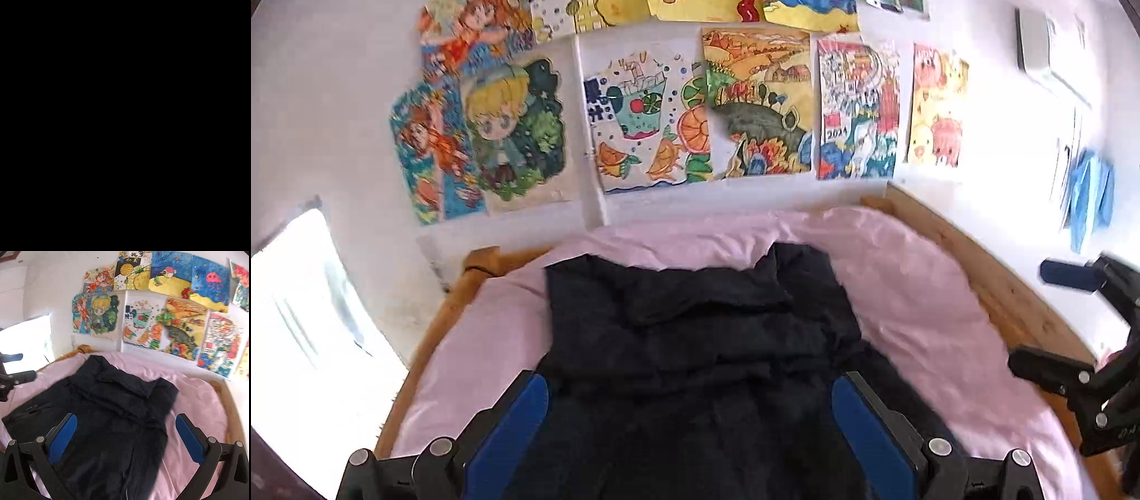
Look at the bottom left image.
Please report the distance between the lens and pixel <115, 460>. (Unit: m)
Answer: Close to 0.260 m.
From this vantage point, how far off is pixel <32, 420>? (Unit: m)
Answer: About 0.269 m.
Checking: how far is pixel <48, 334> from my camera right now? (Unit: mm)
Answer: About 1251 mm from the camera.
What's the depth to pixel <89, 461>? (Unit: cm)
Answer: Its depth is about 24.8 cm.
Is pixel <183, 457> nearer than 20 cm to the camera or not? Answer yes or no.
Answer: no
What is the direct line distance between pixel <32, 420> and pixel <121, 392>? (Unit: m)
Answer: It's about 0.361 m.
